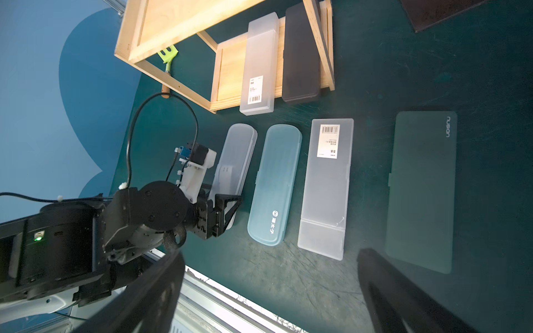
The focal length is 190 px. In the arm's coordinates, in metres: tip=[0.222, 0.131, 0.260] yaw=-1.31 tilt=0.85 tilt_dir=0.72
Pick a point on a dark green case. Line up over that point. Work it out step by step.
Dark green case: at (419, 238)
Where the gripper would land: (333, 230)
Error right in the picture ~ 0.108 m
Error up in the picture ~ -0.006 m
Picture right, in the arm's axes = (cos(yaw), sin(yaw)) = (cos(-1.31), sin(-1.31)) = (0.258, -0.966)
Picture up, in the arm's axes = (-sin(yaw), cos(yaw)) = (0.966, 0.258)
Move = error right * picture right + error up * picture up = 0.108 * (0.258, -0.966) + (-0.006) * (0.966, 0.258) = (0.022, -0.106) m
New position = tip + move = (0.222, 0.131) + (0.022, -0.106) = (0.244, 0.025) m
Distance to move = sqrt(0.022**2 + (-0.106)**2) = 0.108 m
Lined up to begin with (within 0.02 m)? 0.108 >= 0.02, so no
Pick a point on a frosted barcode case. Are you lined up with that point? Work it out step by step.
Frosted barcode case: at (324, 206)
Where the gripper would land: (333, 230)
Error right in the picture ~ -0.010 m
Error up in the picture ~ 0.035 m
Picture right, in the arm's axes = (cos(yaw), sin(yaw)) = (cos(-1.31), sin(-1.31)) = (0.258, -0.966)
Picture up, in the arm's axes = (-sin(yaw), cos(yaw)) = (0.966, 0.258)
Move = error right * picture right + error up * picture up = -0.010 * (0.258, -0.966) + 0.035 * (0.966, 0.258) = (0.031, 0.019) m
New position = tip + move = (0.222, 0.131) + (0.031, 0.019) = (0.253, 0.150) m
Distance to move = sqrt(0.031**2 + 0.019**2) = 0.036 m
Lined up (within 0.02 m)? 0.036 >= 0.02, so no
